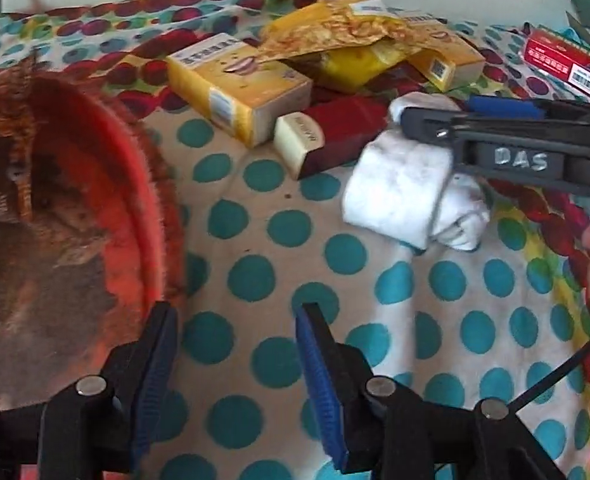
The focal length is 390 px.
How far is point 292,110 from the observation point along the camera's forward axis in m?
0.227

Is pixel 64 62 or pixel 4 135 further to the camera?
pixel 64 62

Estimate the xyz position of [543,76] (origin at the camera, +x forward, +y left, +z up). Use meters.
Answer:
(0.349, -0.292, 0.173)

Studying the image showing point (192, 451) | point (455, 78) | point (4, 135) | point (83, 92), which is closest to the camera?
point (192, 451)

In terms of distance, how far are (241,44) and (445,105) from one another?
0.472 feet

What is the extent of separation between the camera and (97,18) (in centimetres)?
30.1

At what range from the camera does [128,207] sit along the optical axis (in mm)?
201

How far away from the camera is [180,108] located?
0.246m

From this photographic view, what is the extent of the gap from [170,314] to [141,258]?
3.79 inches

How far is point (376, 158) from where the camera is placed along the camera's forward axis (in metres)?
0.196

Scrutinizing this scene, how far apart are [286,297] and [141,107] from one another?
16.6 cm

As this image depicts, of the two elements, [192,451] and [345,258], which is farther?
[345,258]

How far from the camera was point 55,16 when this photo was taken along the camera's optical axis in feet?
0.976

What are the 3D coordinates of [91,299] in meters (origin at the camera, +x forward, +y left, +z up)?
(0.172, 0.099, -0.031)

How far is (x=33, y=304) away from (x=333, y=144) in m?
0.183

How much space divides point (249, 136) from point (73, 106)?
11.4cm

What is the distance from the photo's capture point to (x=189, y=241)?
197 mm

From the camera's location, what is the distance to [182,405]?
15.5 centimetres

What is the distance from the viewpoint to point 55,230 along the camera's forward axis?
187 millimetres

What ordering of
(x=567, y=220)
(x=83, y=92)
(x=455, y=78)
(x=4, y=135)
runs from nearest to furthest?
1. (x=4, y=135)
2. (x=83, y=92)
3. (x=567, y=220)
4. (x=455, y=78)

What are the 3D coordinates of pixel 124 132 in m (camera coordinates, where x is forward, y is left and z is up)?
(0.183, 0.088, 0.056)

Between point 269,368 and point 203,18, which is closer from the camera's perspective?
point 269,368

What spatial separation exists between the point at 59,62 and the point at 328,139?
0.803 feet
